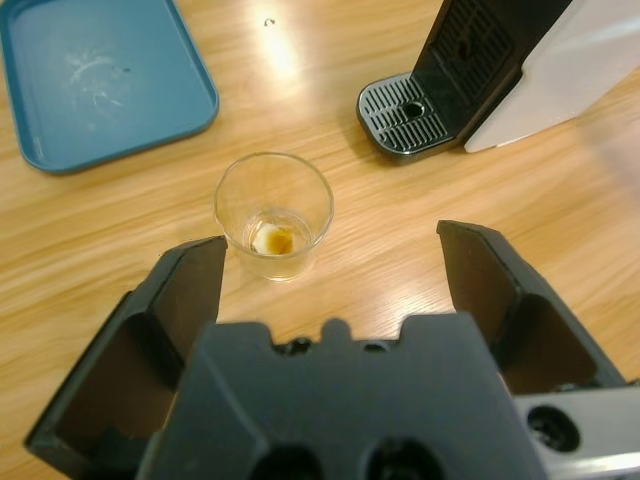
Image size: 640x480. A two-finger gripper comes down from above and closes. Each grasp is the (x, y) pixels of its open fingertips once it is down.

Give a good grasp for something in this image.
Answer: [[209, 208], [339, 207]]

